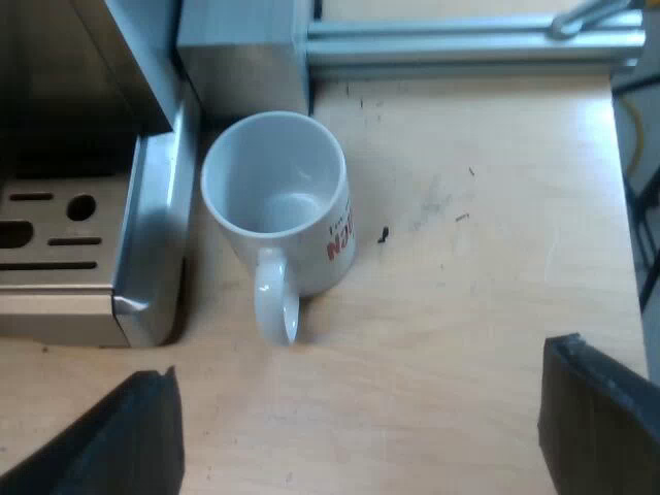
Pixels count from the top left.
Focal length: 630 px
max dimension of the mug seen at [278, 196] (inches): 4.8
the mug seen at [278, 196] real width (inches): 2.8
the mug seen at [278, 196] camera distance (inches): 16.9
camera range to the table seen at [474, 309] (inches): 16.1
the drip tray seen at [150, 258] depth (from camera) (inches): 15.0
